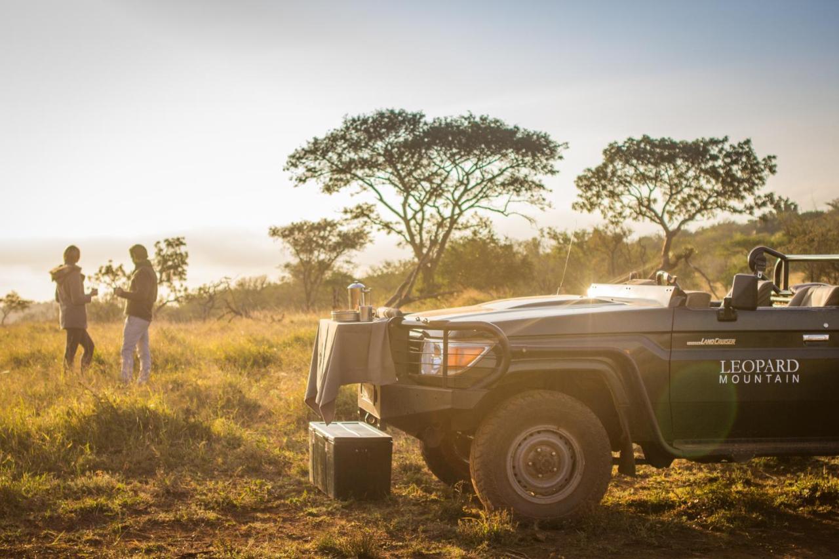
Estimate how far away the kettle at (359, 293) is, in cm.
537.5
